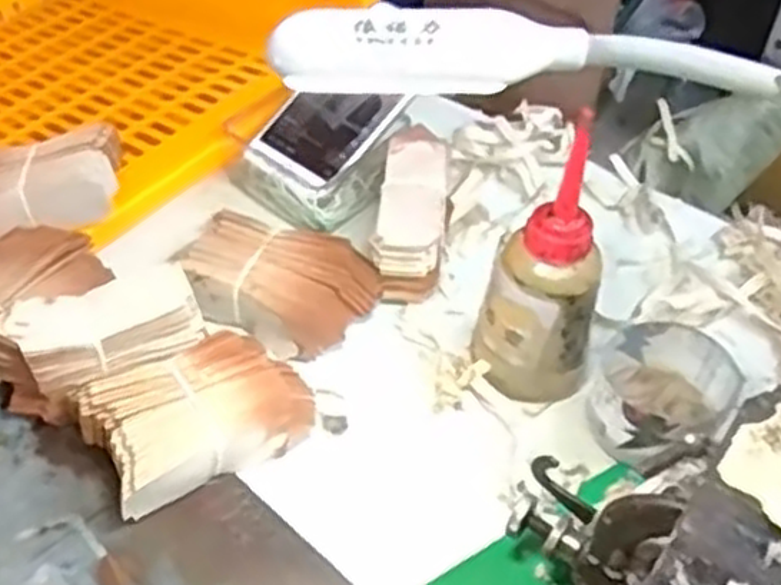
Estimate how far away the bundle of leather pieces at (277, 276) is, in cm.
57.7
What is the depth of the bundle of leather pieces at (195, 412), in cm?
51.7
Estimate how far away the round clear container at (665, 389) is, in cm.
51.0
